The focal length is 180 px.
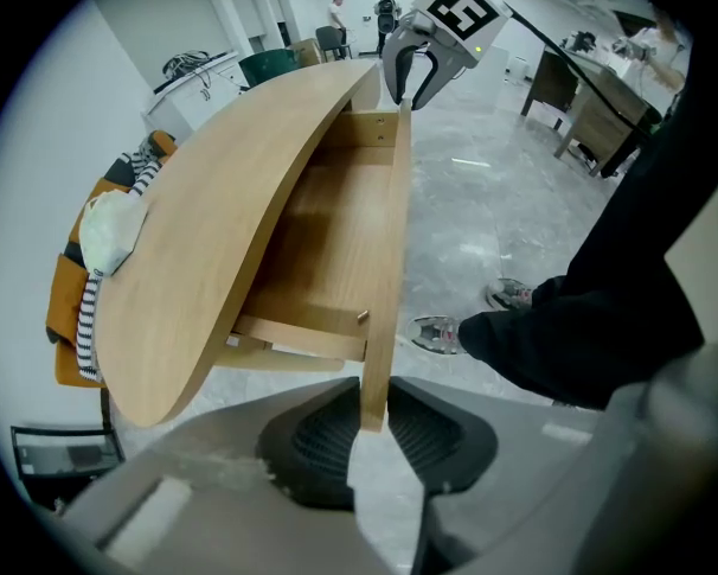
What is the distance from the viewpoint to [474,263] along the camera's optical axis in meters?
0.532

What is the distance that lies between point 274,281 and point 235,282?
0.312ft

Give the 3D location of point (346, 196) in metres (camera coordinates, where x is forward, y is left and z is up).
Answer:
(0.219, 0.017, 0.120)

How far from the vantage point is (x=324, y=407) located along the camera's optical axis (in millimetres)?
70

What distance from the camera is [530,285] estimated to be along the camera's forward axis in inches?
18.84

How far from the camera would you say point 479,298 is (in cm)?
49.5

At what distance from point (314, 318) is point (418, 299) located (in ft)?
1.366

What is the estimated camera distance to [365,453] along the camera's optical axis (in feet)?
1.293

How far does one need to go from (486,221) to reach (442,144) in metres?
0.534

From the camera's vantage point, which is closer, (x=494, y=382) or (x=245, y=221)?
(x=245, y=221)

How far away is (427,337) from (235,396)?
0.655 m

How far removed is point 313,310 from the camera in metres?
0.175

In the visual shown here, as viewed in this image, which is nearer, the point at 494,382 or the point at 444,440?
the point at 444,440

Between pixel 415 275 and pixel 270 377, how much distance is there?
0.561 m

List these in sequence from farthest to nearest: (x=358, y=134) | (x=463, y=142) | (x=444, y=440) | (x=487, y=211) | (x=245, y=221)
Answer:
(x=463, y=142), (x=487, y=211), (x=358, y=134), (x=245, y=221), (x=444, y=440)

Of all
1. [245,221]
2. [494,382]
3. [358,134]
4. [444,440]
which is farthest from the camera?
[494,382]

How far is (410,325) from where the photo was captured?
18.52 inches

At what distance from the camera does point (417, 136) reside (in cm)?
77.5

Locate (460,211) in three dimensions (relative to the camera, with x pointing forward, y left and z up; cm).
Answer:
(59.9, -38.8, 29.4)

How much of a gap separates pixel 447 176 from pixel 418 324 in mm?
670

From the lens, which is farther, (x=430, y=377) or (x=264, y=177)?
(x=430, y=377)

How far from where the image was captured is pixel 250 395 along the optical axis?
19.32 inches

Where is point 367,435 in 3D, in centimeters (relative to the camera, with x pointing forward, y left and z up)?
(41.2, -2.1, -41.1)
